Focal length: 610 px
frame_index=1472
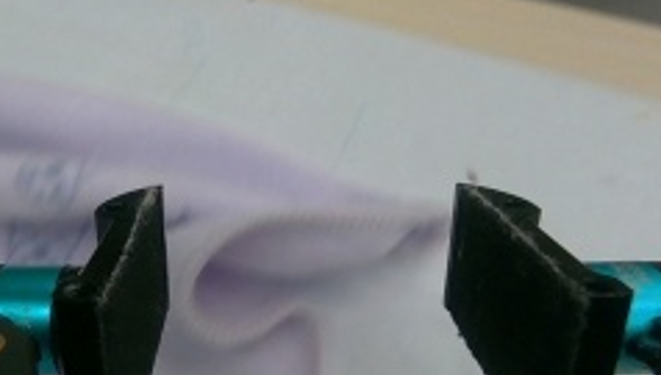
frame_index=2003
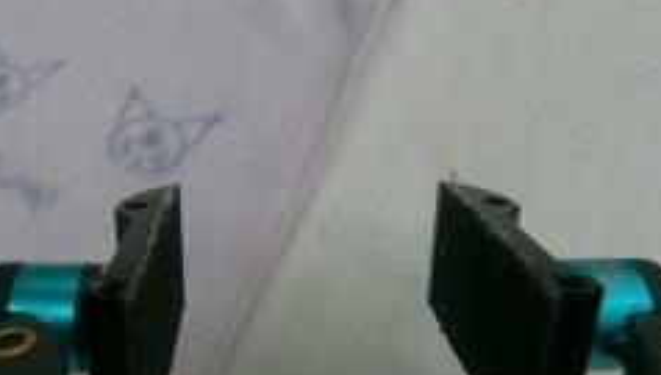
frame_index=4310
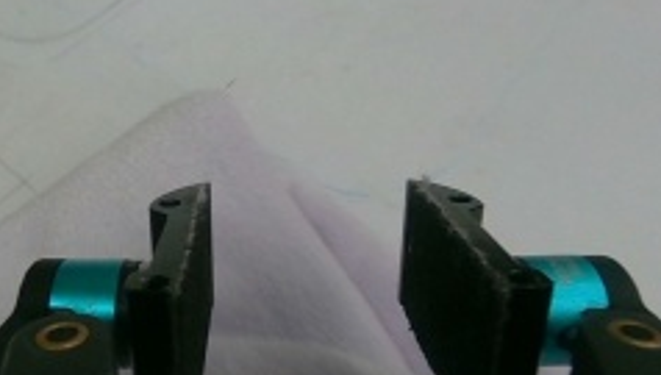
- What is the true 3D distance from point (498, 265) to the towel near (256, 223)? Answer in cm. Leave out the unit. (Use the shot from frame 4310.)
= 11.2
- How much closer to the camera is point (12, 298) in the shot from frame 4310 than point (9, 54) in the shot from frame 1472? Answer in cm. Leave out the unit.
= 9.0
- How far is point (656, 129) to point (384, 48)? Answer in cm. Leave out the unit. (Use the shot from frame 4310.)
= 9.1
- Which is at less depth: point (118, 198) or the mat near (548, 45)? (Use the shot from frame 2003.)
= point (118, 198)
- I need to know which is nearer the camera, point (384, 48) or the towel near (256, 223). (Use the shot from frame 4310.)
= towel near (256, 223)
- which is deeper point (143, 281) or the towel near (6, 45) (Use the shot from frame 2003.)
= towel near (6, 45)
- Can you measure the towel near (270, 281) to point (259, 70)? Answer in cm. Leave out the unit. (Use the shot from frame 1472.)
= 10.2
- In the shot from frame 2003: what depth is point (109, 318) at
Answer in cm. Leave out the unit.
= 6.8
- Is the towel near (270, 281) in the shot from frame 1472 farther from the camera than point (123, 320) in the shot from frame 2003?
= yes
